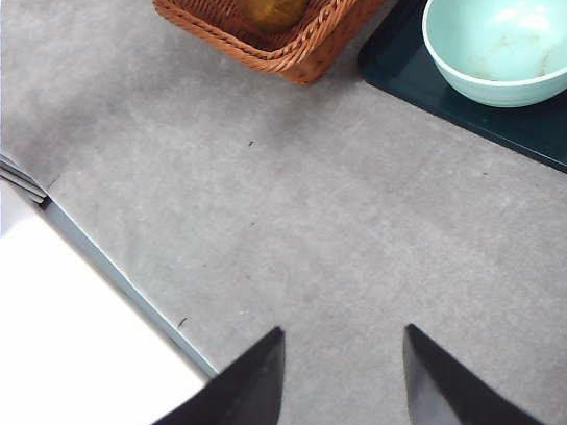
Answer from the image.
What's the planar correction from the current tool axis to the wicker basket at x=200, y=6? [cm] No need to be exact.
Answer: The in-plane displacement from the gripper axis to the wicker basket at x=200, y=6 amounts to 13 cm to the left and 11 cm up.
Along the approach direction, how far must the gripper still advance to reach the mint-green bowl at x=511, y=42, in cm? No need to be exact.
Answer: Still 28 cm.
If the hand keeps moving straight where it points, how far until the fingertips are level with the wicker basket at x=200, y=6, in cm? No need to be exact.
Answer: Around 39 cm to go.
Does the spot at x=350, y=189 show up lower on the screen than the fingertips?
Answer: No.
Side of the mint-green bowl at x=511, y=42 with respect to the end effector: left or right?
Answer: I'm going with right.
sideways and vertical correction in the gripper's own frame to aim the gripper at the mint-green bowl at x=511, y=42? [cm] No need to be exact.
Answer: It's 13 cm to the right and 7 cm up in the gripper's frame.
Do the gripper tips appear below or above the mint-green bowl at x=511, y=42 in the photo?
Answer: The gripper tips appear below the mint-green bowl at x=511, y=42 in the photo.
